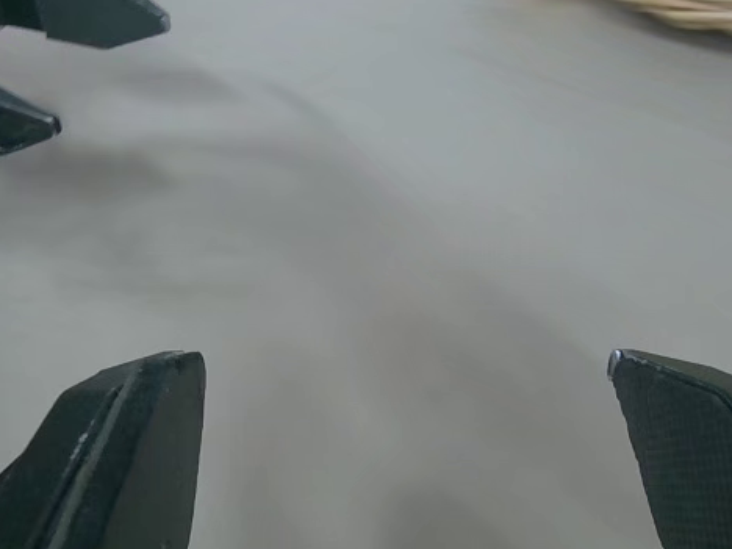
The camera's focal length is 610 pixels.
<question>What is the distance between the camera and the spot at pixel (205, 218)? (in inches) Answer in a sentence.</question>
<answer>It's 9.1 in away.</answer>
<question>Depth to the spot at pixel (199, 204), please. (in inches) Tell me briefly.</question>
<answer>Roughly 9.4 in.</answer>
<question>How far does the camera sit from the spot at pixel (43, 307)? (in inches) Tell me briefly.</question>
<answer>About 7.8 in from the camera.</answer>
<question>The spot at pixel (114, 319) — depth? (in inches) Answer in a sentence.</question>
<answer>I'd say 7.5 in.</answer>
<question>How far away does the spot at pixel (271, 216) sit from the point where this was shot? (in inches) Answer in a sentence.</question>
<answer>That's 9.0 in.</answer>
<question>Measure how far the spot at pixel (199, 204) and the spot at pixel (43, 307) are from each other. (in inches) Tell me briefly.</question>
<answer>Close to 2.7 in.</answer>
